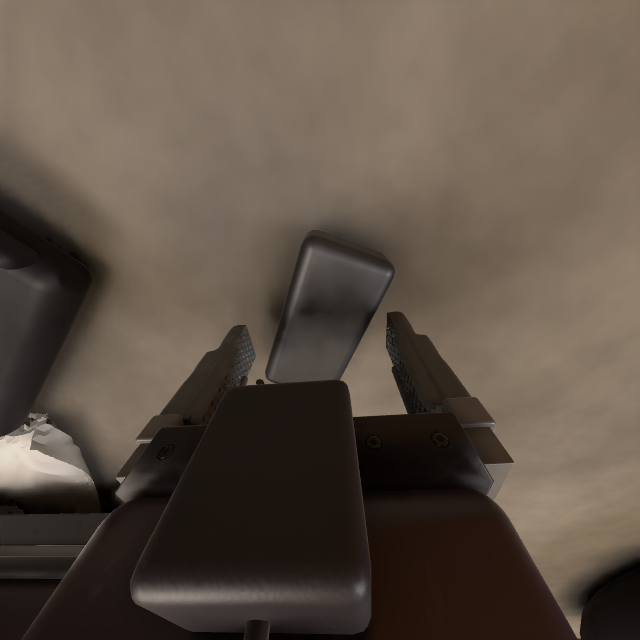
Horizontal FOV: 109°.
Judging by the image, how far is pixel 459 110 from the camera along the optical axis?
0.12 meters

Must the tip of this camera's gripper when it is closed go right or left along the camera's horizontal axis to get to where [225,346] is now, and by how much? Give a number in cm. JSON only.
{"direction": "left", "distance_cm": 5.4}

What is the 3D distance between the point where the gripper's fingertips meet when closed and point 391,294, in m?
0.07

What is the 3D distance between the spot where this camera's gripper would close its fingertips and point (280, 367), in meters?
0.04

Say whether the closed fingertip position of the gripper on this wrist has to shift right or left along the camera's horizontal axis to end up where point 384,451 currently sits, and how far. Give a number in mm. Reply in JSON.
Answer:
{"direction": "right", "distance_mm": 19}

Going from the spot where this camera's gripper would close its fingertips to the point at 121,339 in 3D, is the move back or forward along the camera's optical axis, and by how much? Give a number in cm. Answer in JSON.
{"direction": "forward", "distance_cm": 4.6}

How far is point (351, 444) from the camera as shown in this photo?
4.1 centimetres

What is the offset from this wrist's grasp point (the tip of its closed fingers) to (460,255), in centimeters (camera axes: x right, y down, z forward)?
(10.1, -5.6, 0.1)

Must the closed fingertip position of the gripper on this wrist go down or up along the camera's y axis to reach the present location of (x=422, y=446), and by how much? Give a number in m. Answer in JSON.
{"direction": "down", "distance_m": 0.023}

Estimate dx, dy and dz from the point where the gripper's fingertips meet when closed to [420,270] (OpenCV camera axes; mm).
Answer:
(76, -47, 7)

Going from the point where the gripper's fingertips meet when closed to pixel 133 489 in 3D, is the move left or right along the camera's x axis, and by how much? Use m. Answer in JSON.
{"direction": "left", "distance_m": 0.047}

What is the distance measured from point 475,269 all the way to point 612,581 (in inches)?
33.05

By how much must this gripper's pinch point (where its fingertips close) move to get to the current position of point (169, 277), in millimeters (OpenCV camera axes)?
(-114, -44, 15)

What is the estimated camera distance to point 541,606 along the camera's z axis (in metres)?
0.04

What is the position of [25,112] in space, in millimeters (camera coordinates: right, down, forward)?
(-166, -117, 126)

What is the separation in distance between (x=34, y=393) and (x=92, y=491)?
0.26 metres

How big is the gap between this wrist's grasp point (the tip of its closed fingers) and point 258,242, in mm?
78

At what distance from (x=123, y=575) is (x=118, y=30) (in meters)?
0.21

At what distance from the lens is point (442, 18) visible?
0.345 ft

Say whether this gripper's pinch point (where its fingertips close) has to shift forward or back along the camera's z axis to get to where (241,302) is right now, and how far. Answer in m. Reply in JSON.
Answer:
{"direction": "forward", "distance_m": 0.024}
